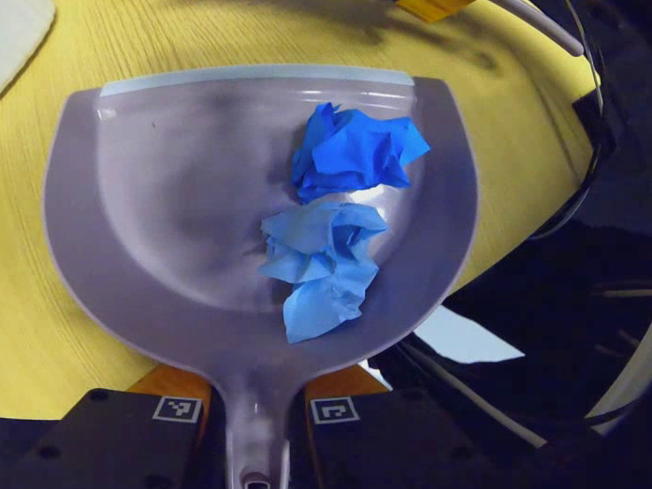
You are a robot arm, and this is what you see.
<question>If I'm looking through this camera, how far away is the dustpan near (183, 195)? (in cm)</question>
<answer>11.5</answer>
<question>Based on this photo, what's the distance between the dustpan near (183, 195) and pixel (120, 329)? (in cm)</question>
<answer>7.0</answer>
<question>Estimate how far from the lens pixel (137, 317) is. (in cm)</question>
<answer>9.6</answer>
